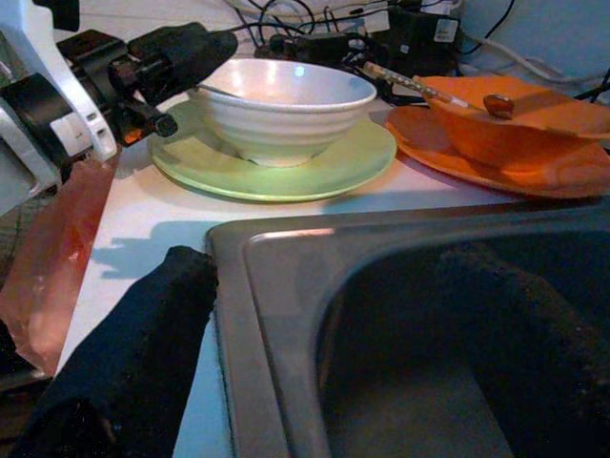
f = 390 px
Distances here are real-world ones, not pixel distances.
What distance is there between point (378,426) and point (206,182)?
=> Approx. 23.2 cm
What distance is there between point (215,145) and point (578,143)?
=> Approx. 30.5 cm
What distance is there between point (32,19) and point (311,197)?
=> Approx. 18.1 cm
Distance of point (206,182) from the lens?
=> Approx. 28.0 cm
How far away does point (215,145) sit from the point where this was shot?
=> Approx. 34.7 cm
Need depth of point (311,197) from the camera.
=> Approx. 27.4 cm
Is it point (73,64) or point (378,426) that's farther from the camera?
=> Point (378,426)
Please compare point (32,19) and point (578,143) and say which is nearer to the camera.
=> Point (32,19)
